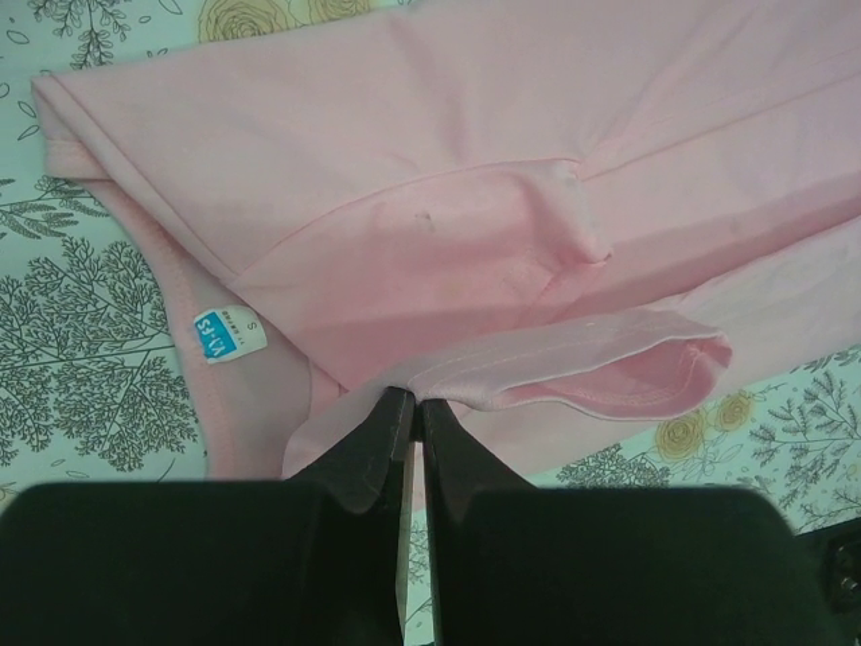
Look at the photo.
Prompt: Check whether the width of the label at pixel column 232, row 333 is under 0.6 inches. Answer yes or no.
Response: No

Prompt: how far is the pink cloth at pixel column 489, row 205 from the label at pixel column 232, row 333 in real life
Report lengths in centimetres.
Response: Approximately 13.7 centimetres

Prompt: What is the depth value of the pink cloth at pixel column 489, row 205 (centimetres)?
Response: Approximately 26.1 centimetres

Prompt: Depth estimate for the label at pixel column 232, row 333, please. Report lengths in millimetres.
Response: Approximately 241 millimetres

